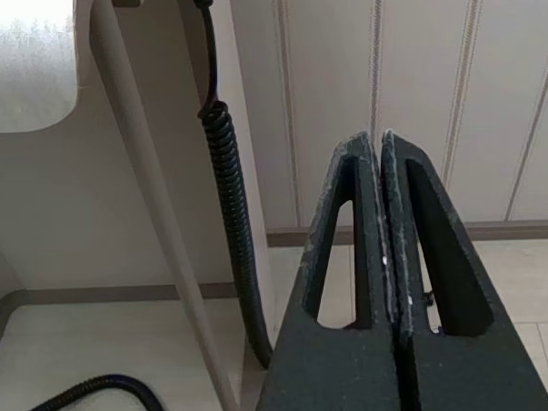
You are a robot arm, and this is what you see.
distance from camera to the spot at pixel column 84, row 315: 113.9 cm
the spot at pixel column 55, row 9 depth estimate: 28.9 cm
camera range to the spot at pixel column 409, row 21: 76.8 cm
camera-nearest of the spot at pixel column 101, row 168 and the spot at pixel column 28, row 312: The spot at pixel column 101, row 168
